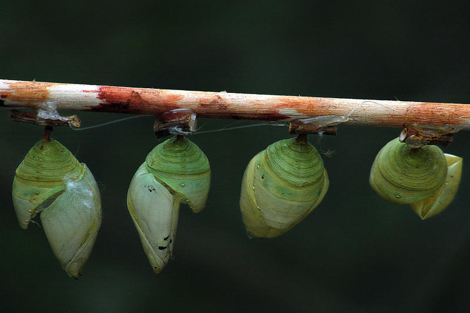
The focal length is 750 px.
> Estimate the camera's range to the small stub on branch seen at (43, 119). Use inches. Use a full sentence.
The camera sees the small stub on branch seen at (43, 119) at a depth of 6.5 in.
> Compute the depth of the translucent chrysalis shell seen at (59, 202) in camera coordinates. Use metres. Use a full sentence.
In this image, the depth of the translucent chrysalis shell seen at (59, 202) is roughly 0.174 m.
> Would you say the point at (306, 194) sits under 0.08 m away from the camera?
nope
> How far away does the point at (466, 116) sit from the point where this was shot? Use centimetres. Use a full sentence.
The point at (466, 116) has a depth from the camera of 17.0 cm.
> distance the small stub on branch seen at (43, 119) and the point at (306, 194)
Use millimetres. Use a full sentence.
As the crow flies, the small stub on branch seen at (43, 119) to the point at (306, 194) is 63 mm.
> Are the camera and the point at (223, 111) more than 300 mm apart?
nope
